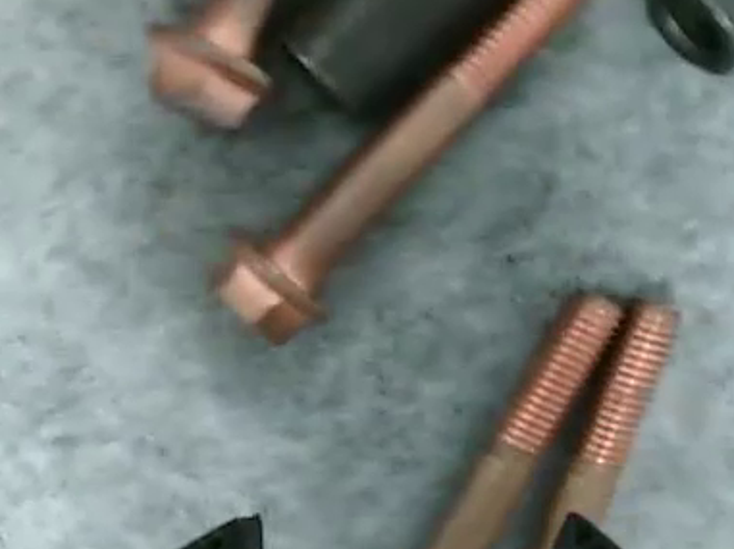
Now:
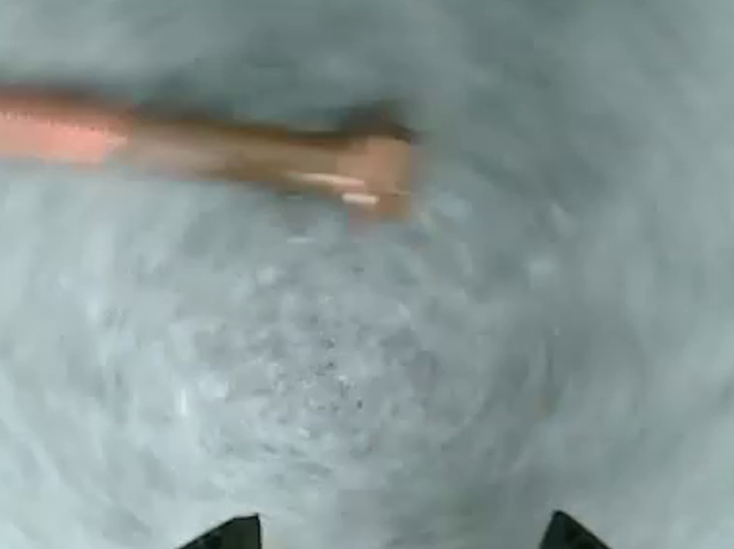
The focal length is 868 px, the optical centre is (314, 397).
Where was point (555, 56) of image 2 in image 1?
[372, 529]
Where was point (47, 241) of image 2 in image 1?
out of view
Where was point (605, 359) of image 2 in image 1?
out of view
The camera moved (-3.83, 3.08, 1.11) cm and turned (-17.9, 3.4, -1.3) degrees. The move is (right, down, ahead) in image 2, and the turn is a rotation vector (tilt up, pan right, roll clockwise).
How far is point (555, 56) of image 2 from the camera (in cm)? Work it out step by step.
Same point in image 1: (372, 529)
Lens distortion: small
With the camera's turn undone = (372, 529) rotated by (17.9, -3.4, 1.3) degrees = (320, 256)
Shift in x = 320 - 555 = -235 px
Pixels from centre = 320 - 314 = 6 px
Depth = (focal length * move right - pixels from centre * move ahead) / shift = (868 * (-3.83) - 6 * 1.11) / (-235) = (-3324.44 - 6.66) / (-235) = -3331.1 / (-235) = 14.2 cm
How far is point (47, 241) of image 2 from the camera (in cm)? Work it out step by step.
Same point in image 1: out of view, so can't triangulate
Depth by eye: about 15.6 cm
